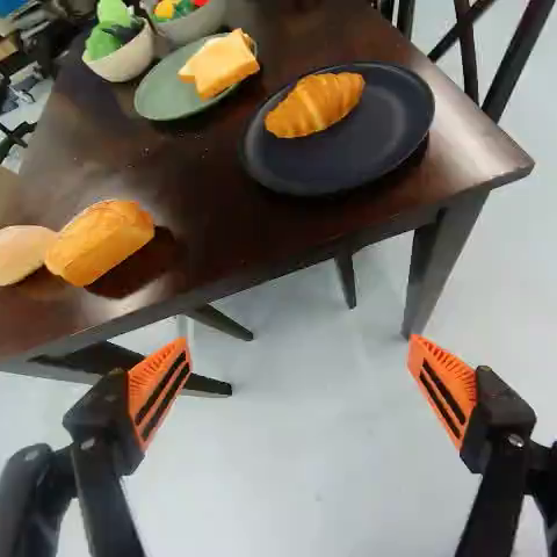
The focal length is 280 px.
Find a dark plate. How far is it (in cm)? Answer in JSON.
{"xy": [362, 160], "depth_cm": 33.3}
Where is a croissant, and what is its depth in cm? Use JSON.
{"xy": [316, 103], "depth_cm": 35.7}
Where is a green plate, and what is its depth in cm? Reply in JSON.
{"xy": [156, 101], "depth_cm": 53.3}
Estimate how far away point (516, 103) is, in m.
1.226
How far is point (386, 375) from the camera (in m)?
0.879
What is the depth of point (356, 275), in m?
1.030
